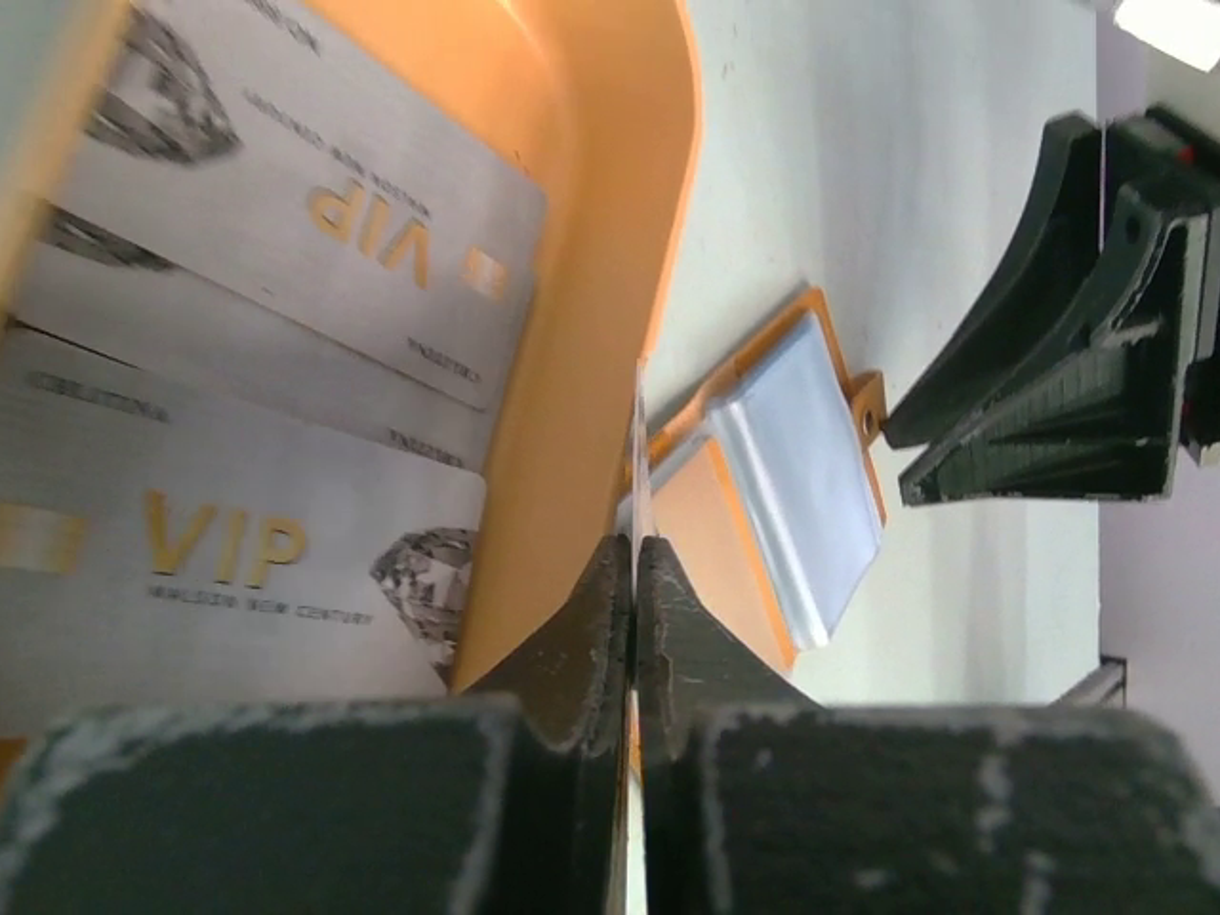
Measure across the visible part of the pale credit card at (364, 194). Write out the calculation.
Physical span ~ 8.9 cm
Opposite edges: (112, 73), (531, 274)
Span in pixels = sqrt((531 - 112)**2 + (274 - 73)**2) = 465 px
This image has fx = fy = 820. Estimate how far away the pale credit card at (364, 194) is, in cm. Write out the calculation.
Depth = focal length * physical span / span in pixels = 820 * 8.9 / 465 = 15.7 cm
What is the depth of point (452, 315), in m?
0.179
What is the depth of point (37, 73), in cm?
12.5
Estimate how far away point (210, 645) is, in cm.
13.2
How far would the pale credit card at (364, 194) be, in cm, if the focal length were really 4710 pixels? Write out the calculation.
Depth = focal length * physical span / span in pixels = 4710 * 8.9 / 465 = 90.1 cm
